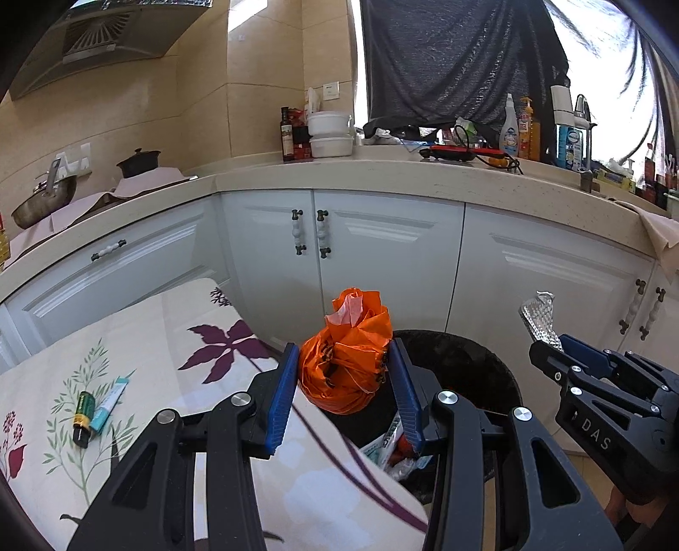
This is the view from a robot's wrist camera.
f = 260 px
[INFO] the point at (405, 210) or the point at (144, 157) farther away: the point at (144, 157)
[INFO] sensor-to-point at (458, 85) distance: 0.723 meters
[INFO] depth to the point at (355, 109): 0.941 meters
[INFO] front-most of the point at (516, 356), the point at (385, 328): the point at (385, 328)
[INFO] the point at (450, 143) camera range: 0.794 meters
